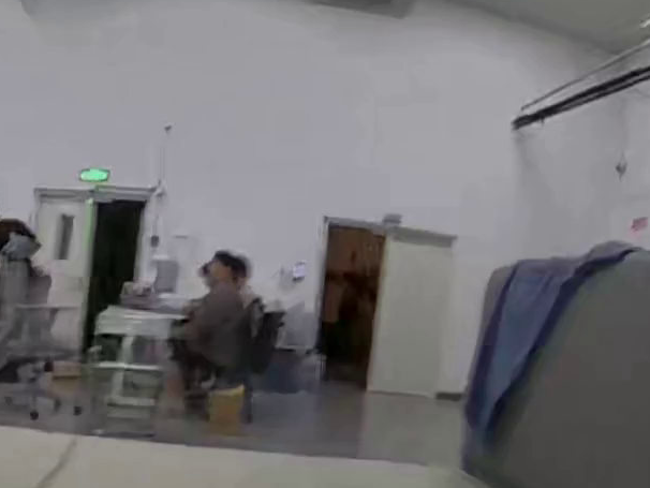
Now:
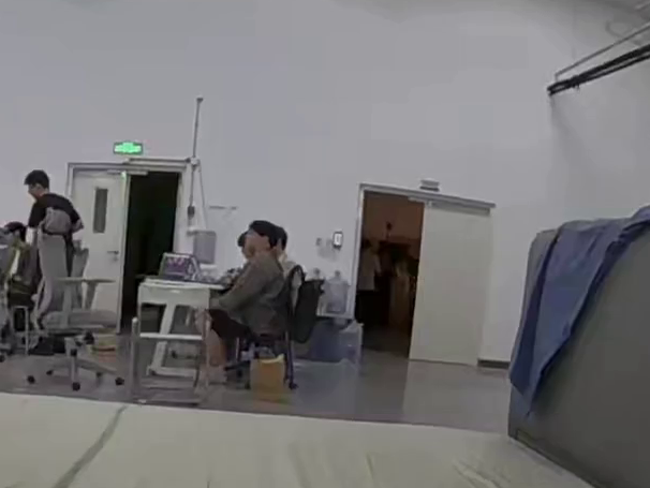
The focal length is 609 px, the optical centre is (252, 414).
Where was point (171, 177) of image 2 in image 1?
[136, 205]
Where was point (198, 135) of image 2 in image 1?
[165, 164]
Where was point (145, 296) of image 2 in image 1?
[104, 325]
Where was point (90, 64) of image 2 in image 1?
[60, 89]
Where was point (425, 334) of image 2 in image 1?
[384, 366]
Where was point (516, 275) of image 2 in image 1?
[473, 310]
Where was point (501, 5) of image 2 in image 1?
[468, 41]
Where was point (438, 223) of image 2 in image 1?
[399, 256]
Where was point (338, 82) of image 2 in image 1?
[305, 113]
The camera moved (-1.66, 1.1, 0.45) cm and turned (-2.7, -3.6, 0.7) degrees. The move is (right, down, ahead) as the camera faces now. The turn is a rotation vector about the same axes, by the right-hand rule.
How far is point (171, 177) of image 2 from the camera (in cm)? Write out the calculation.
Same point in image 1: (136, 205)
Lens distortion: too large to triangulate
Depth ≈ 684.0 cm
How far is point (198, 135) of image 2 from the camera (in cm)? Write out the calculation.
Same point in image 1: (165, 164)
Lens distortion: too large to triangulate
Depth ≈ 667.7 cm
